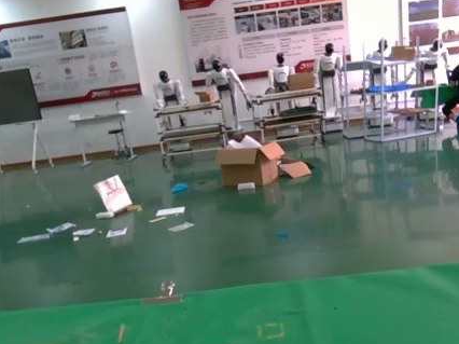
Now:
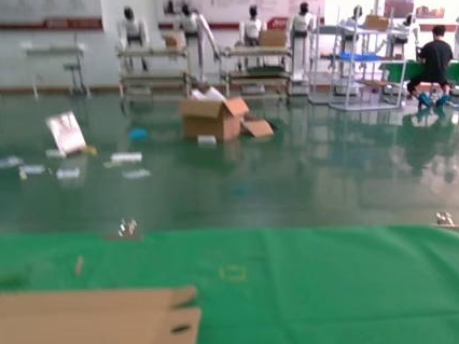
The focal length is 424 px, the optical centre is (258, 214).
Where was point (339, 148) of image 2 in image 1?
[381, 179]
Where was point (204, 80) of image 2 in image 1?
[239, 128]
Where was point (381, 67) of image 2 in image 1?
[414, 94]
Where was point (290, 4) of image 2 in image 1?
[315, 47]
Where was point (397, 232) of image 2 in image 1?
[439, 271]
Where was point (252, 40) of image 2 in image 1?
[282, 85]
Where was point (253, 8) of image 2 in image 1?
[280, 55]
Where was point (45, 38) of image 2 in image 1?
[91, 108]
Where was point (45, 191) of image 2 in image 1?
[97, 252]
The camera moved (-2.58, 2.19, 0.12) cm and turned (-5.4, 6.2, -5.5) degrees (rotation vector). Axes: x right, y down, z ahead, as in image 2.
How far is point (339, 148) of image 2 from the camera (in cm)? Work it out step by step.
In image 1: (381, 179)
Lens distortion: small
Without the rotation = (381, 179) rotated by (5.4, -6.2, 5.5) degrees = (338, 149)
Parallax in x = 338 - 339 = -1 px, too small to triangulate
Depth by eye: about 435.8 cm
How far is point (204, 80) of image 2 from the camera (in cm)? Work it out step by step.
In image 1: (239, 128)
Lens distortion: small
Without the rotation = (239, 128) rotated by (5.4, -6.2, 5.5) degrees = (202, 81)
Parallax in x = 202 - 204 = -2 px, too small to triangulate
Depth by eye: about 672.8 cm
